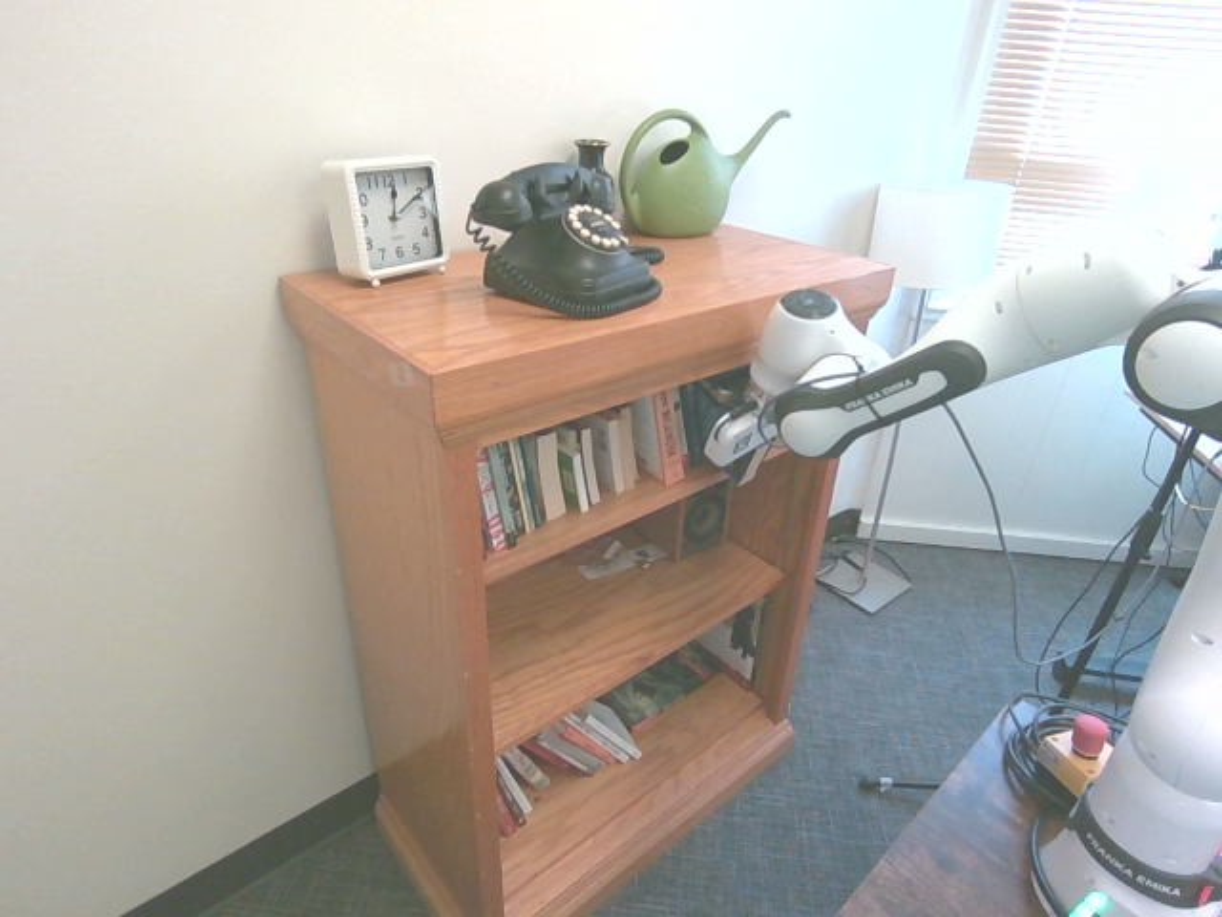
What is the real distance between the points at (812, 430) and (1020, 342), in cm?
23.2
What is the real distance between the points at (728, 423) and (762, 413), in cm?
5.2
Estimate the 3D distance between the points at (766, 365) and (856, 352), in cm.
11.5
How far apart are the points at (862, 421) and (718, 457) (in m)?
0.255
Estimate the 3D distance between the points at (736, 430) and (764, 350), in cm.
11.7
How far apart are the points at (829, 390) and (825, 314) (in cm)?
11.1
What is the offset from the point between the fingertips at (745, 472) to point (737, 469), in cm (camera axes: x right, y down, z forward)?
-1.6, -0.6, -2.4
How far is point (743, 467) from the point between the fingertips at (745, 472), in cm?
4.7
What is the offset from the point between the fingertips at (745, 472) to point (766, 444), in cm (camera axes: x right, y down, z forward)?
2.1, -4.4, -5.8
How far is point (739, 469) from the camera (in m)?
1.174
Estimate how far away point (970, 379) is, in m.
0.758
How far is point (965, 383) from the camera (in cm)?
76.2
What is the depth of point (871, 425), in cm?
84.2
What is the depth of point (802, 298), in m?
0.939
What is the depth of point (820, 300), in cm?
93.6
